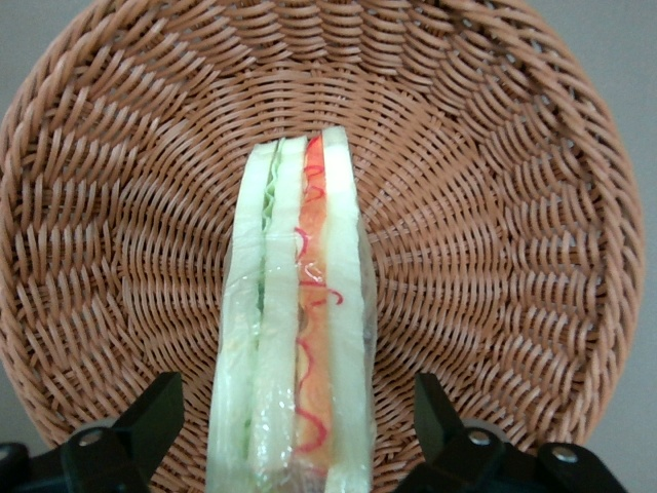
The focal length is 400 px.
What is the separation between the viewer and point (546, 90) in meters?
0.157

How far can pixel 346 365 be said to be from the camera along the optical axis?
0.416 feet

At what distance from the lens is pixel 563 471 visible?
0.297ft

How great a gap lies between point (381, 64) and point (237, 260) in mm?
120

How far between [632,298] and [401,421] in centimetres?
13.2

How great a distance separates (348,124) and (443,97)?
0.159ft

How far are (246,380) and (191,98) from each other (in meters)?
0.149

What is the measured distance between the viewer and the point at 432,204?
207 millimetres

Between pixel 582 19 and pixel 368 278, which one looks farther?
pixel 582 19

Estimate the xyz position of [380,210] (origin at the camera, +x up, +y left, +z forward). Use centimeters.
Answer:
(2.2, -2.6, 21.0)

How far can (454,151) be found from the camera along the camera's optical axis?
20.3 cm

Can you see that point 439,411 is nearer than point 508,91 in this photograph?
Yes

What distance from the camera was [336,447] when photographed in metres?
0.115

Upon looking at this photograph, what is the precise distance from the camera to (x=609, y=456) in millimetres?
243

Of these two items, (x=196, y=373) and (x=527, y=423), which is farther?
(x=196, y=373)

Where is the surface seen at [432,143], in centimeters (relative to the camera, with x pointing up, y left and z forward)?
(5.6, -5.2, 20.3)

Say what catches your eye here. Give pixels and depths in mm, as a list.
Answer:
- sandwich [298,329]: 130 mm

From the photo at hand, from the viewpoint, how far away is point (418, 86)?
0.197 m
